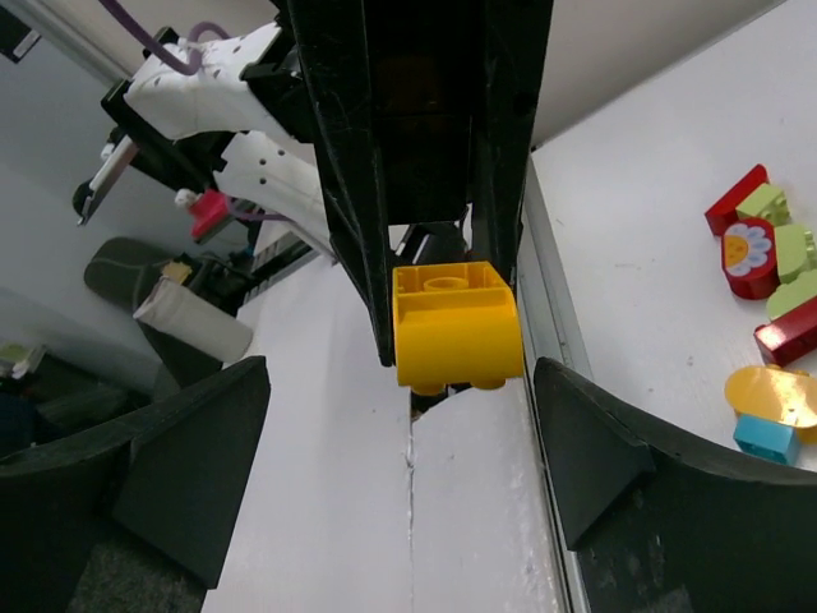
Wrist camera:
**Question:** Please tell me the depth of the red flower-printed brick as seen from the camera. Round it.
**Answer:** 41 cm

**Question:** Jaw opening for the lego? Round it.
**Answer:** 3 cm

